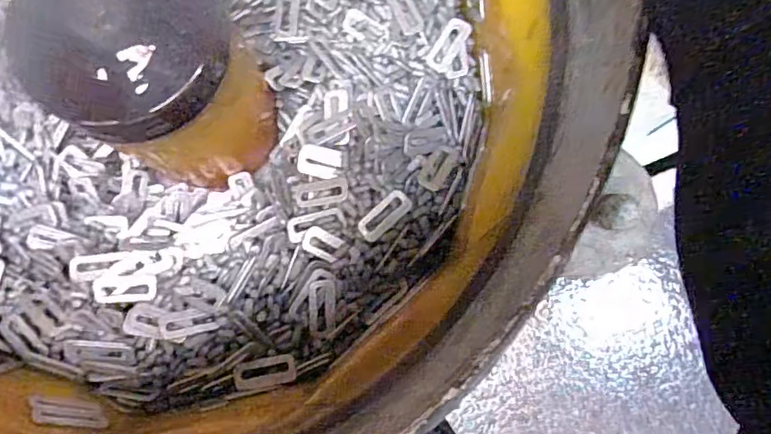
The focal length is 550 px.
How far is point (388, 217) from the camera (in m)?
0.563
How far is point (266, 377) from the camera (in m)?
0.538
